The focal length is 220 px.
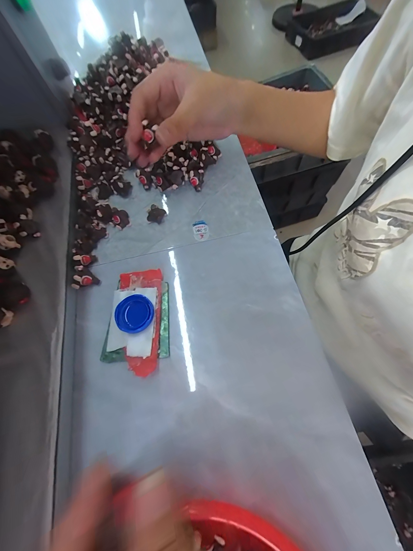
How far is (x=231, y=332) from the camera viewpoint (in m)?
0.214

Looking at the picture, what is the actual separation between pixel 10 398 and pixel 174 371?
13.9 cm

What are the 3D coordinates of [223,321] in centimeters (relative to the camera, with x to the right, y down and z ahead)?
(1.8, 4.7, 21.9)

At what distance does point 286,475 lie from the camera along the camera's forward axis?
16.8cm

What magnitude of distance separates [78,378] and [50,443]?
5.0cm

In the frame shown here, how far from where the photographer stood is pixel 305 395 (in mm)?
188

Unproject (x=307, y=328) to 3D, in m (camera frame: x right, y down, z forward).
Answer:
(0.098, 0.052, 0.211)

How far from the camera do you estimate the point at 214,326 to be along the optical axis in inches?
8.59

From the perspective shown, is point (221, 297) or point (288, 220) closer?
point (221, 297)

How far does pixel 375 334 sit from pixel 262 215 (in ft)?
0.616

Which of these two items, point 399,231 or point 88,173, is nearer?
point 399,231

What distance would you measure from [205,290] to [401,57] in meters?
0.271

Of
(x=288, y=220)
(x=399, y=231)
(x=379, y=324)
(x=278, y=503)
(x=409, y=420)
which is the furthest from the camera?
(x=288, y=220)

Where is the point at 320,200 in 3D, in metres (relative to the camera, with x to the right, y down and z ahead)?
(0.555, -0.369, 1.061)

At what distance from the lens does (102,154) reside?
0.295 meters

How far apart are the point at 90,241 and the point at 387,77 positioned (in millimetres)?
346

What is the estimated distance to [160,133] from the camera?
0.203 m

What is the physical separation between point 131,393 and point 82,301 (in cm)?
11.4

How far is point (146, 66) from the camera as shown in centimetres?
30.7

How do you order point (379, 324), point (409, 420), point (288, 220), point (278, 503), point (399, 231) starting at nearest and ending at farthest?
point (278, 503), point (399, 231), point (379, 324), point (409, 420), point (288, 220)

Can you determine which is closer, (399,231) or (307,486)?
(307,486)

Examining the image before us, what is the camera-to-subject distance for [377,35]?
19.8 centimetres

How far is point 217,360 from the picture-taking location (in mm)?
205
